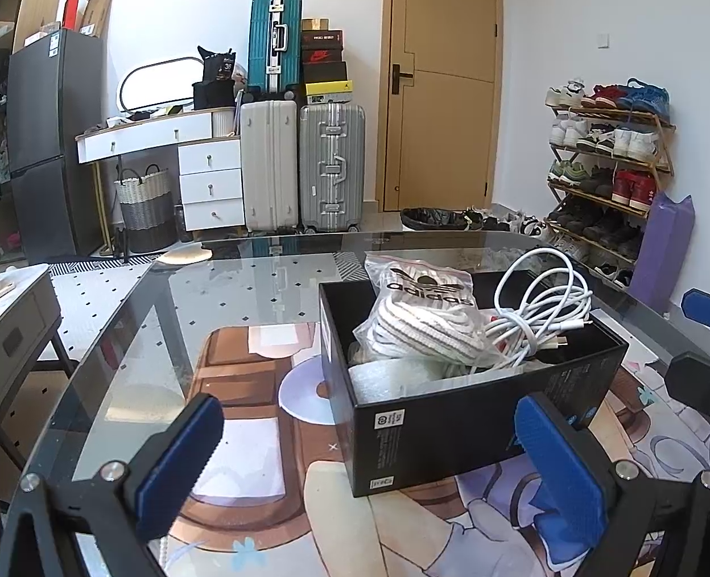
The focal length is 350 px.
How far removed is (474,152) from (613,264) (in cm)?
141.2

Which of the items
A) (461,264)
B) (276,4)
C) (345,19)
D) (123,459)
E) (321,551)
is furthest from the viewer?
(345,19)

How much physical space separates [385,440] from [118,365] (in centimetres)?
25.7

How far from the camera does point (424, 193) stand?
247.4 centimetres

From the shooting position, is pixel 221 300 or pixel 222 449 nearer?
pixel 222 449

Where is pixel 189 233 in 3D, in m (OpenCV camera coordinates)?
(-0.968, -0.322, 1.869)

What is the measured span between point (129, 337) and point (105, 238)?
207.3cm

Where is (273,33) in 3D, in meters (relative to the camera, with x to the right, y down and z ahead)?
(-0.436, -1.311, 1.414)

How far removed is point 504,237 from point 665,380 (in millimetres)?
441

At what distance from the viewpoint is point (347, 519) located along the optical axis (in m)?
0.154

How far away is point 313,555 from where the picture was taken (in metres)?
0.133

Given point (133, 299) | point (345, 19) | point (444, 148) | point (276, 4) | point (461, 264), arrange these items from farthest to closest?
1. point (444, 148)
2. point (345, 19)
3. point (276, 4)
4. point (461, 264)
5. point (133, 299)

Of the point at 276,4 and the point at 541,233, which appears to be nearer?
the point at 276,4

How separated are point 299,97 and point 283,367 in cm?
178.5

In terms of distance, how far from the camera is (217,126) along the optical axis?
1.586m

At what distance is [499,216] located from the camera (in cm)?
227.4

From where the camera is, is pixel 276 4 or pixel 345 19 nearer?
pixel 276 4

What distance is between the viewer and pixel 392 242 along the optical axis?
561mm

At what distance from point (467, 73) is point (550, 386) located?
260.7 cm

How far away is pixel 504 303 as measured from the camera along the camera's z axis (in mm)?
269

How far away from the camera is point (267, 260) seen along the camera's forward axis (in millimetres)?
490

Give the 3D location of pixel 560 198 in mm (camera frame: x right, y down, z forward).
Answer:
(1194, -534, 1740)

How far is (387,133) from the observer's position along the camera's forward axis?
7.268 feet
